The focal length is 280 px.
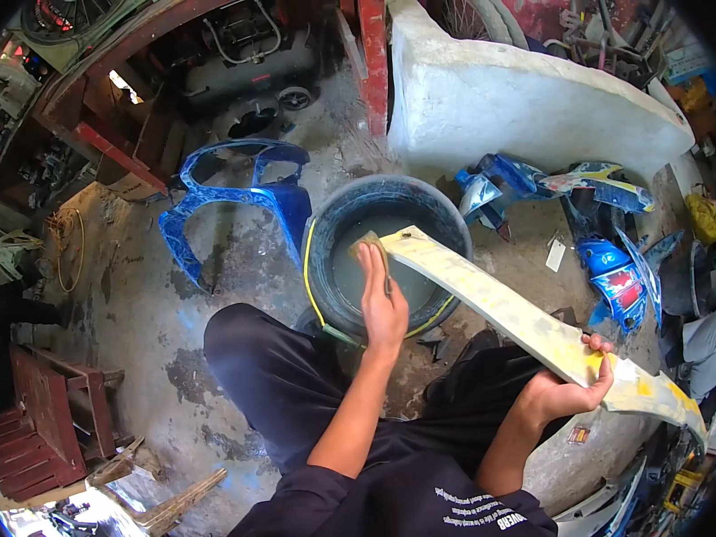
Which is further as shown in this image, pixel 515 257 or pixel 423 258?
pixel 515 257

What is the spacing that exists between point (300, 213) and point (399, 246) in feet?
0.977

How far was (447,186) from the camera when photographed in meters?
0.774

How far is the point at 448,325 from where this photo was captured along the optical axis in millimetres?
728

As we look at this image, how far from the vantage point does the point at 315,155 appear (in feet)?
2.849

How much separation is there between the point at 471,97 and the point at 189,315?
100.6cm

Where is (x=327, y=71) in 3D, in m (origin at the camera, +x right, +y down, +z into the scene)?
(-0.114, -0.810, 0.912)

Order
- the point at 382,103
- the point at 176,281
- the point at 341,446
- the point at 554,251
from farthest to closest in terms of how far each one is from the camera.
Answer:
the point at 176,281 → the point at 554,251 → the point at 382,103 → the point at 341,446

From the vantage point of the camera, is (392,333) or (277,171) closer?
(392,333)

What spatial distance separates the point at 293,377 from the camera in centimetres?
33.4

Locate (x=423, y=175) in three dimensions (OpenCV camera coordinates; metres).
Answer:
(0.189, -0.264, 0.741)

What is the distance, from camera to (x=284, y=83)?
77.2 cm

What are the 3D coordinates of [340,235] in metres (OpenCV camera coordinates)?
(-0.042, -0.079, 0.653)

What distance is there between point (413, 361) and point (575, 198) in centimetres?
77.3

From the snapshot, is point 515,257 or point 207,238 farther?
point 207,238

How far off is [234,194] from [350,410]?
1.616ft

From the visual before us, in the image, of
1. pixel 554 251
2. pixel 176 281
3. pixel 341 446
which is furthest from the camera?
pixel 176 281

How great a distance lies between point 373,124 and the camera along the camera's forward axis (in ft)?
2.362

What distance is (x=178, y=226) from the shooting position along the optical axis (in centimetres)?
60.5

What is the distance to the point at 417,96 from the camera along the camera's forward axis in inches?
17.39

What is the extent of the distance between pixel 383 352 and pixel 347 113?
2.718ft

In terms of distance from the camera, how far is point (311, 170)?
0.859 meters

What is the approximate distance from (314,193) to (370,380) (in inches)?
25.12
